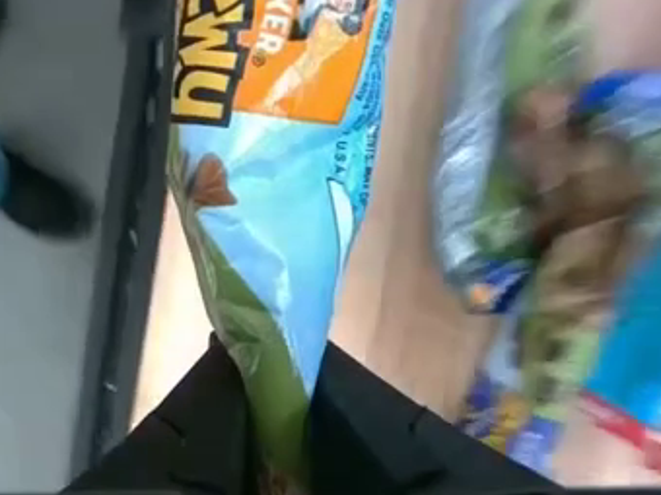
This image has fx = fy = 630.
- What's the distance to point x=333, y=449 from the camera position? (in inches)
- 3.1 inches
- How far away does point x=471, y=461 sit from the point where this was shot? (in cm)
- 6.6 centimeters
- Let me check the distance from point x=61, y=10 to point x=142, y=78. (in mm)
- 983 millimeters
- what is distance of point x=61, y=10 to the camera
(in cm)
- 102.1 centimeters
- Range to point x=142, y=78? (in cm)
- 19.4 centimeters
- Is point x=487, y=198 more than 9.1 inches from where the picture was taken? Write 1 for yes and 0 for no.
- 0
